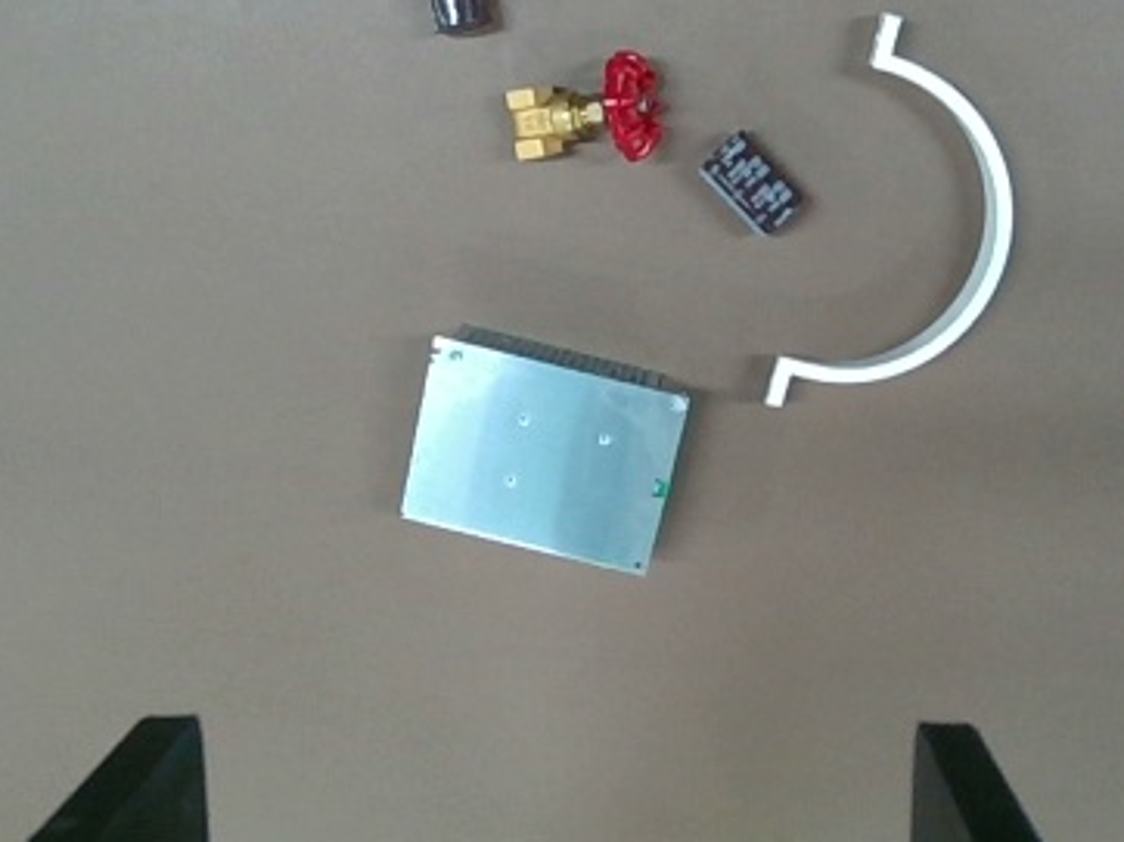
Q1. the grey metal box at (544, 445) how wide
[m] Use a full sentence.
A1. Measured across, the grey metal box at (544, 445) comes to 0.13 metres.

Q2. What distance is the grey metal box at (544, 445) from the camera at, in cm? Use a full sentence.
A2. The distance between the lens and the grey metal box at (544, 445) is 60 centimetres.

